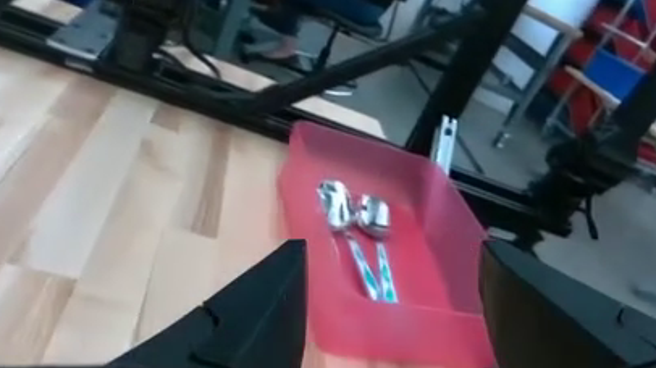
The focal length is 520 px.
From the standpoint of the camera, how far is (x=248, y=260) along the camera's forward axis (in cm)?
43.9

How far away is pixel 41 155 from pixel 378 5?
1939mm

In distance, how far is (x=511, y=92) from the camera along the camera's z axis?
432.7 centimetres

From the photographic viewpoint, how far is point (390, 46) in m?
0.609

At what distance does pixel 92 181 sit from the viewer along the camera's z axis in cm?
43.9

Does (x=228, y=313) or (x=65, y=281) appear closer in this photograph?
(x=228, y=313)

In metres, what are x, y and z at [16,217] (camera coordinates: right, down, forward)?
(-0.219, 0.023, 0.374)

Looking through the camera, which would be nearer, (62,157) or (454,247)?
(62,157)

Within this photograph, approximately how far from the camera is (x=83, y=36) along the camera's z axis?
0.595m

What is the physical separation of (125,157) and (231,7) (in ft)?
5.036

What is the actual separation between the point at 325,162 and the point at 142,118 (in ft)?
0.654

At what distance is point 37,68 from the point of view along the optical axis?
0.546 m

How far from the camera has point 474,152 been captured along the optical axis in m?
3.612

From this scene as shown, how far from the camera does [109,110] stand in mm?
537

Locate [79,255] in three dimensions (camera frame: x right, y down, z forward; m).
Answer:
(-0.172, 0.050, 0.369)

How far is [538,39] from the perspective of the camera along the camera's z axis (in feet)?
14.161

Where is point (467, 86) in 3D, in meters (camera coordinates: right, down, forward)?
(0.172, -0.121, 0.637)

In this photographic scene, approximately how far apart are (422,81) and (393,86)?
0.548m

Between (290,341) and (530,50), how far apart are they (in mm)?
4664

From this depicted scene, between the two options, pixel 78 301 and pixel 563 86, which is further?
pixel 563 86

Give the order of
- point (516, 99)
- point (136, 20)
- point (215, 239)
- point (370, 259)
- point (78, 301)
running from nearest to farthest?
point (78, 301) → point (215, 239) → point (370, 259) → point (136, 20) → point (516, 99)

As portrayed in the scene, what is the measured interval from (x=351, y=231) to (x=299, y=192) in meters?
0.080

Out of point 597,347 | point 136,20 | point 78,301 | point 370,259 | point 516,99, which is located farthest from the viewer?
point 516,99
